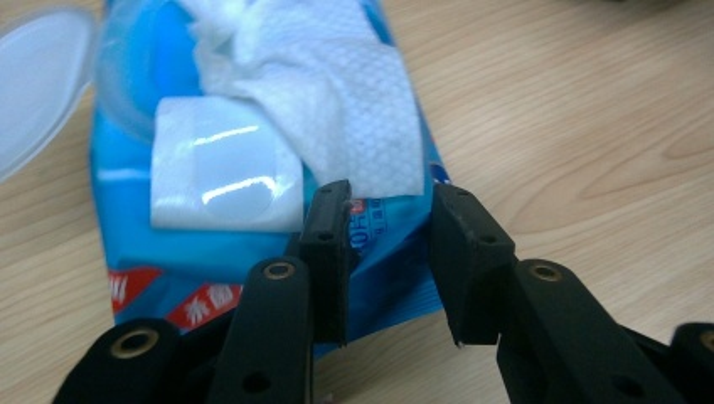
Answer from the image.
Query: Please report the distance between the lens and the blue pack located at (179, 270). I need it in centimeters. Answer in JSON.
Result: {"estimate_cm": 11.4}
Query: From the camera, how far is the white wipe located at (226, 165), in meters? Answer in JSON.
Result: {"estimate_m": 0.118}
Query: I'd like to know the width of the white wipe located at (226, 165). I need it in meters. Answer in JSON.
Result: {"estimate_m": 0.047}
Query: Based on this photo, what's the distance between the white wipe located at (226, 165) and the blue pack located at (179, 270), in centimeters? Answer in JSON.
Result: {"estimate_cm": 3.6}
